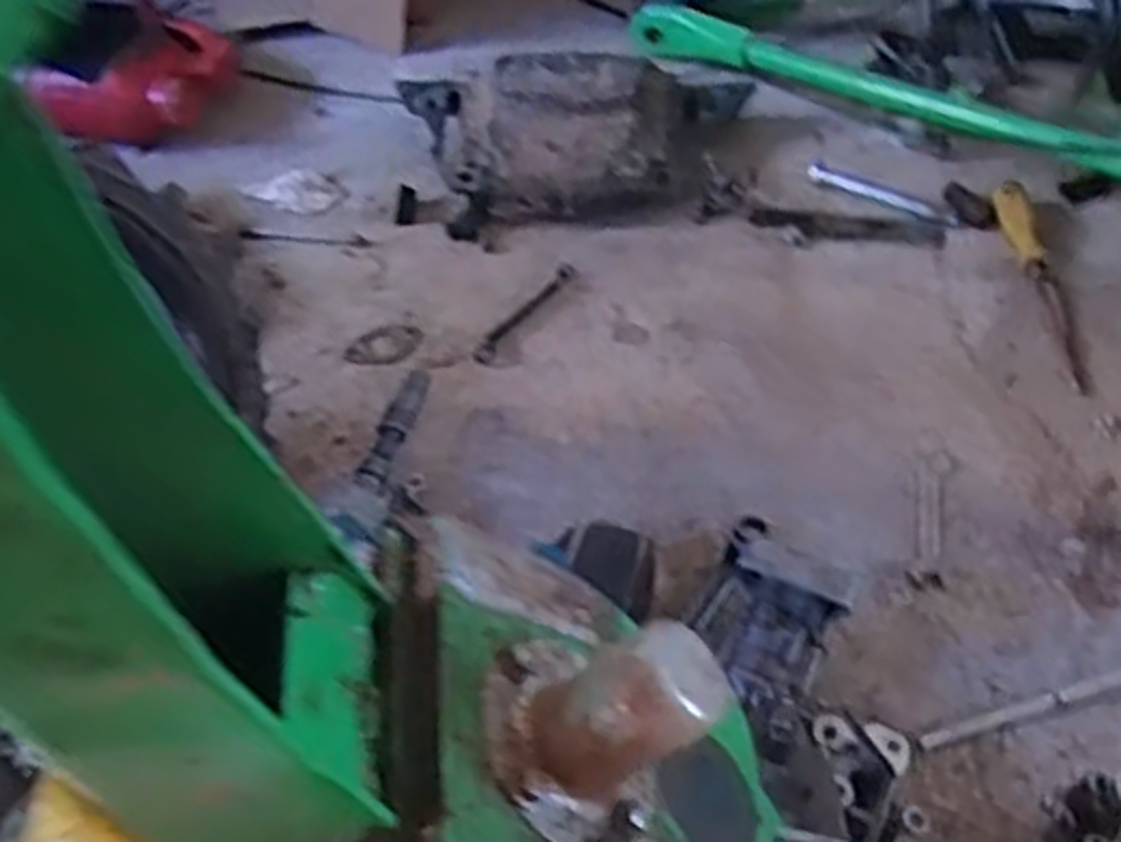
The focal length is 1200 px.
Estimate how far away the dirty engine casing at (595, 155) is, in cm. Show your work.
Opposite edges: (432, 140), (753, 89)
Actual span across the line of sight ≈ 33.0 cm
Span in the image = √((753 − 432)² + (140 − 89)²) = 325 px
Distance from the camera = focal length × actual span / span in the image = 1200 × 33.0 / 325 = 121.8 cm
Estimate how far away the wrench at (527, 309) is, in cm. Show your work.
Opposite edges: (571, 265), (476, 361)
Actual span across the line of sight ≈ 12.2 cm
Span in the image = √((571 − 476)² + (361 − 265)²) = 135 px
Distance from the camera = focal length × actual span / span in the image = 1200 × 12.2 / 135 = 108.4 cm
